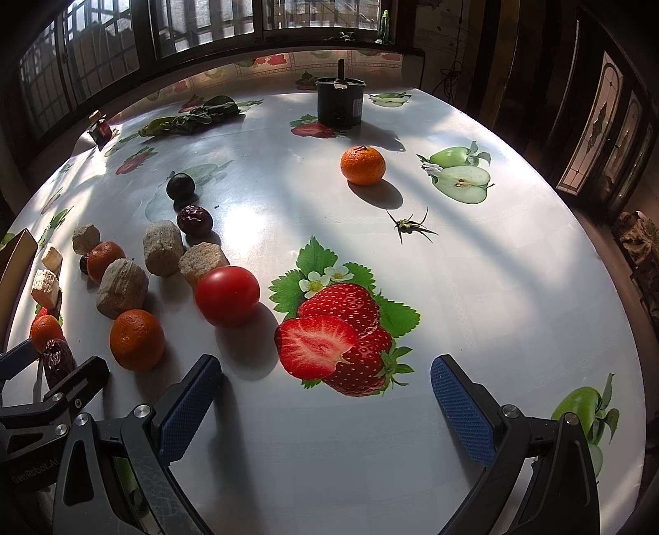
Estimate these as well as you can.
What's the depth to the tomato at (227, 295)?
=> 10.2 cm.
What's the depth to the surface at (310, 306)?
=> 12.3 cm.
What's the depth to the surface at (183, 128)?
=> 27.9 cm.
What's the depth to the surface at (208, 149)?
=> 23.8 cm.
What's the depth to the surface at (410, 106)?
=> 29.9 cm.
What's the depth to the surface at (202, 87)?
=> 40.1 cm.
